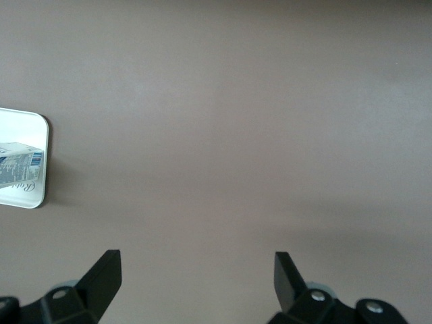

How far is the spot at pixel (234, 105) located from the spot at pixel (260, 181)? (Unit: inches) About 6.8 in
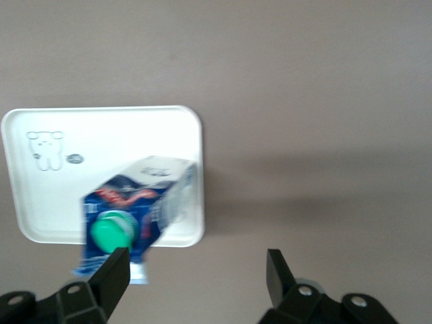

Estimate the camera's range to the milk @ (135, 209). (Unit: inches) About 8.9 in
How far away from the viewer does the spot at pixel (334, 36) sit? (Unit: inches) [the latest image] About 13.8 in
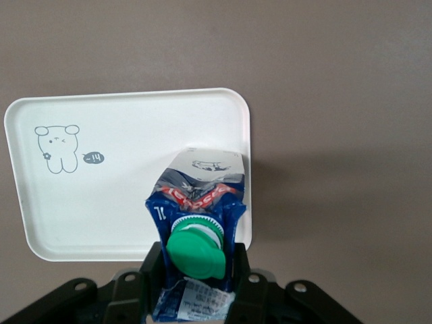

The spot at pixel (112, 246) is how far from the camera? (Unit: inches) About 14.3 in
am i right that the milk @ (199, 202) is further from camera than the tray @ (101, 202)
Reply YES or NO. NO
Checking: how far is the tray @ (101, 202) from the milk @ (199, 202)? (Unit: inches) About 9.9 in
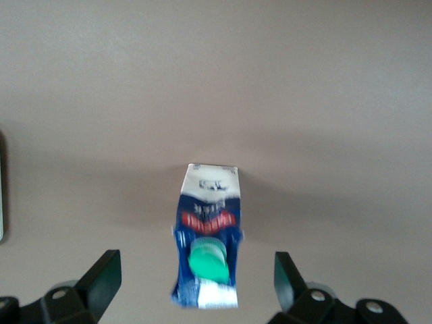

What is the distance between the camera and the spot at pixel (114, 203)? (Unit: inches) About 16.6 in
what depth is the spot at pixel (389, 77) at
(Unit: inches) About 14.2 in
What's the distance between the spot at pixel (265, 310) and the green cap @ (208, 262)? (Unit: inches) About 13.2 in
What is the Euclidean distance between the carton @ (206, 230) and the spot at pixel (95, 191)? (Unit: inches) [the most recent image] About 10.4 in
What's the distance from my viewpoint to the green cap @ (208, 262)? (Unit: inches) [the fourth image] About 8.4 in
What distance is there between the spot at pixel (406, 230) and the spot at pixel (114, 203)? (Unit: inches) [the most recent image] About 18.8 in
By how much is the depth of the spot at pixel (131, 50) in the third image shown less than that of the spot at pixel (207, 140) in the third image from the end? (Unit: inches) 3.0 in
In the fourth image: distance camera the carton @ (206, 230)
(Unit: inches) About 9.1 in
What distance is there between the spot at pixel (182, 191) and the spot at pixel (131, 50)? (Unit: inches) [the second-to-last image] About 9.3 in
